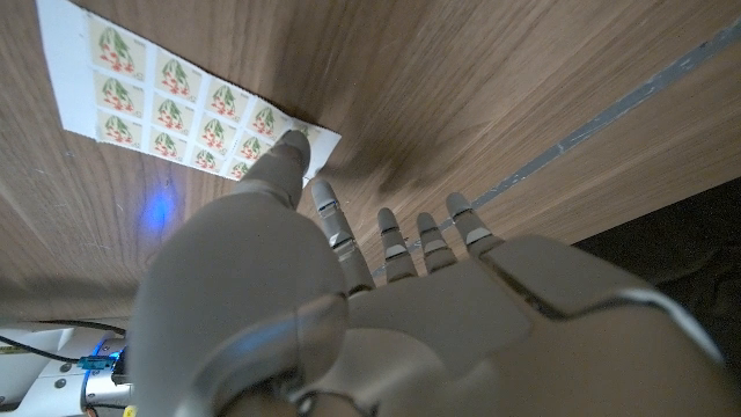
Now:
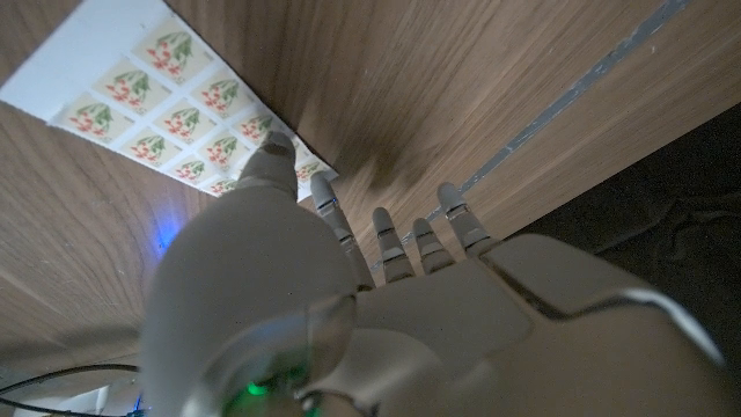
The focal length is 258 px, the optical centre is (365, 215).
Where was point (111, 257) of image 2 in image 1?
[113, 185]
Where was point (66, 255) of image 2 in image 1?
[64, 169]
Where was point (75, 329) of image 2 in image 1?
[59, 270]
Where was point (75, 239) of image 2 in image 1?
[78, 149]
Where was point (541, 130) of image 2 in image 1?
[597, 133]
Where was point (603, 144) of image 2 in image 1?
[654, 169]
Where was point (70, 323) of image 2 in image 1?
[54, 261]
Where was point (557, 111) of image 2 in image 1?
[621, 112]
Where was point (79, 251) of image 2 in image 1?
[79, 167]
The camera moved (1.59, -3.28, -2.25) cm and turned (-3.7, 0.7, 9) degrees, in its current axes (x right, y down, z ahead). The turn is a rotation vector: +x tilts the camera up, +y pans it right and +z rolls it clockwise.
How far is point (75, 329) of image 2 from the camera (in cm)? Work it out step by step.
In image 1: (59, 270)
Lens distortion: small, but non-square pixels can throw off triangulation
Depth by eye ~ 28.8 cm
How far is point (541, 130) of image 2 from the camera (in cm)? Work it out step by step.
In image 1: (597, 133)
Lens distortion: small
Without the rotation = (597, 133) rotated by (3.7, -0.7, -9) degrees = (580, 79)
Disparity in y = 79 - 130 = -51 px
Pixels from centre = 79 - 215 = -136 px
Depth = (focal length * move down - pixels from centre * move ahead) / disparity = (258 * (-3.28) - (-136) * (-2.25)) / (-51) = (-846.24 - 306) / (-51) = -1152.24 / (-51) = 22.6 cm
